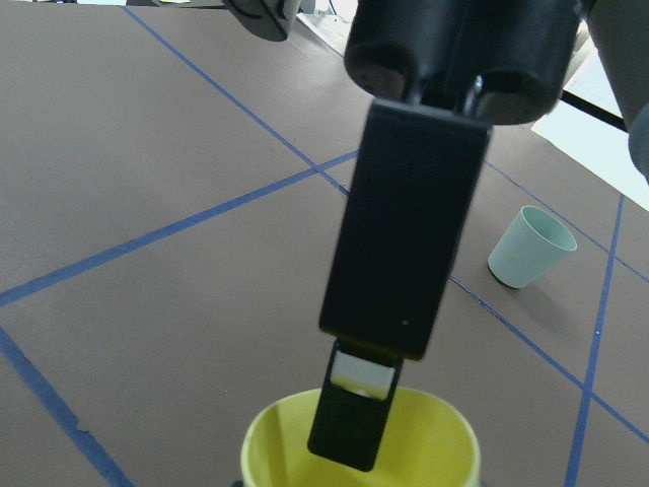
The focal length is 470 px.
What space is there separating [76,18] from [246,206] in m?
0.366

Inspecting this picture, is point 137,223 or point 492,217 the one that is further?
point 492,217

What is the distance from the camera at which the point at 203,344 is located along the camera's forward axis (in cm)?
34.7

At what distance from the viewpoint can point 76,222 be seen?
375 mm

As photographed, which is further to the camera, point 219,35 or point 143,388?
point 219,35

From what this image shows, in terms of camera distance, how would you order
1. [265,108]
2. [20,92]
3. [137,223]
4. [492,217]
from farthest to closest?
[492,217] → [265,108] → [20,92] → [137,223]

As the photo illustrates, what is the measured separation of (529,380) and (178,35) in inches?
25.70

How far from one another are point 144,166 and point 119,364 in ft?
0.714

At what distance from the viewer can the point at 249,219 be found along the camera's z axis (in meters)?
0.469

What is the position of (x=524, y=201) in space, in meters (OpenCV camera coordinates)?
(0.347, -0.076, 0.816)

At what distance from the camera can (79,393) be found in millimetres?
286

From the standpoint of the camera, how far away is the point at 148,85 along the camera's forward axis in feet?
1.845

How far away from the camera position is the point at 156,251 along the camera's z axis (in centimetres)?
39.1

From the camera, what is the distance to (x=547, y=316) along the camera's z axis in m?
0.583

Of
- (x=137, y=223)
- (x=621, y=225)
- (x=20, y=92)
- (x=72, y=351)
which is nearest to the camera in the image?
(x=72, y=351)

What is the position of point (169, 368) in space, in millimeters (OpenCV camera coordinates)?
(-106, 84, 322)

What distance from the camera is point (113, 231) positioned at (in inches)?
15.15

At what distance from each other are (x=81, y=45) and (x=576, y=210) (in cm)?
86.0

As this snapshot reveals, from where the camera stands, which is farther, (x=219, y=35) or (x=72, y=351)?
(x=219, y=35)

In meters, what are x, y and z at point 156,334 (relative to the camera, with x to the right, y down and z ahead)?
(-0.120, 0.064, 0.337)

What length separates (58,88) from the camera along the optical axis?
1.591 ft

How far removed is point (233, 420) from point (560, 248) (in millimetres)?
411

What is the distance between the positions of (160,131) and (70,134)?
9.3 centimetres
